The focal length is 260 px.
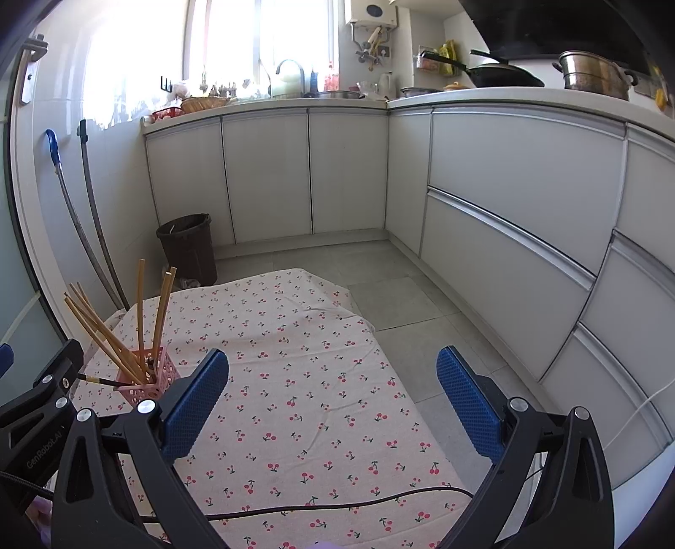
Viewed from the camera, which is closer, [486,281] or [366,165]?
[486,281]

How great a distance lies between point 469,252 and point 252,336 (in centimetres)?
69.7

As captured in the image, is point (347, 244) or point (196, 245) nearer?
point (196, 245)

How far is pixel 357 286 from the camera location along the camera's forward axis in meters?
1.074

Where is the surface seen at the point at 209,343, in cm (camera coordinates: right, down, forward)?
(-22.6, 11.7, 42.6)

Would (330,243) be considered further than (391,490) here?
Yes

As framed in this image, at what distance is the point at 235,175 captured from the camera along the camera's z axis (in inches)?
42.54

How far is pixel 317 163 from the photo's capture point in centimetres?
114.6

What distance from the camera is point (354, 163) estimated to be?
118.4cm

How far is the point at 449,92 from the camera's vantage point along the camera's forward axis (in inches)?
24.08

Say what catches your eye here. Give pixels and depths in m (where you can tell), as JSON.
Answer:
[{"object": "black cable", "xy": [320, 506]}, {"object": "bare cloth", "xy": [316, 380], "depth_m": 0.372}, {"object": "holder", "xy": [147, 380]}]

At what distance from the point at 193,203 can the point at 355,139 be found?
2.765 ft

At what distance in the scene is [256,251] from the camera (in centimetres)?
131.1

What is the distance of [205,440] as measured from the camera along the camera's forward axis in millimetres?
271

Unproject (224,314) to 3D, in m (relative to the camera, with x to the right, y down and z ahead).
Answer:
(-0.223, 0.072, 0.499)

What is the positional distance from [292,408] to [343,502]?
6.02 inches

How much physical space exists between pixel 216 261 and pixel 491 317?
1.262 m

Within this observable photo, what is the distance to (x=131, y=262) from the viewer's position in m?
0.812
